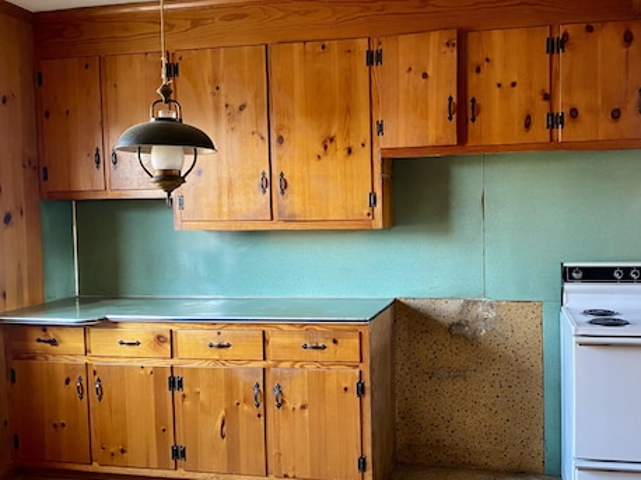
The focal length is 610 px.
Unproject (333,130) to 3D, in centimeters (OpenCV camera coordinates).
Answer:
(7, -53, 301)

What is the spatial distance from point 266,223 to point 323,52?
89cm

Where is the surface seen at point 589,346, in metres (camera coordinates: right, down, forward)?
(1.07, 0.42, 2.35)

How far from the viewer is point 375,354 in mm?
2796

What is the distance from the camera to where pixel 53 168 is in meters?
3.47

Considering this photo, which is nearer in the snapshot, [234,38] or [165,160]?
[165,160]

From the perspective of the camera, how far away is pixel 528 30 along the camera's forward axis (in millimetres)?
2749

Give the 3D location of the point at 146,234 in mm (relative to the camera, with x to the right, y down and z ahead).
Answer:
(-995, -30, 3607)

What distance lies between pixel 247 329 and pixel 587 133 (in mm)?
1783

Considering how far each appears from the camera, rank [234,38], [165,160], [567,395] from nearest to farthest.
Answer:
[165,160] < [567,395] < [234,38]

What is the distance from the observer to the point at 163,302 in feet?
11.1

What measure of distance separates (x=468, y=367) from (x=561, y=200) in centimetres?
97

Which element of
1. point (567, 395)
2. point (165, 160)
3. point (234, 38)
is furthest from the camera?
point (234, 38)

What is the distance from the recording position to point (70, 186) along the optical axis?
11.3 feet

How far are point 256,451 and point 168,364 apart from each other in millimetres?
585

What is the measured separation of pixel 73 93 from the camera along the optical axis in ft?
11.2

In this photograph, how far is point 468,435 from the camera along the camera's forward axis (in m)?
3.12

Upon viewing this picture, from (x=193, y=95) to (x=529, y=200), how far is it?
1793 mm

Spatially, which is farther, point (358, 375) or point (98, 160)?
point (98, 160)

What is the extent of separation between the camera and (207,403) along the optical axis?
9.57ft

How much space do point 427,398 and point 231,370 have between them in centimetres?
105

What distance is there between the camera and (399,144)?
2.91 m
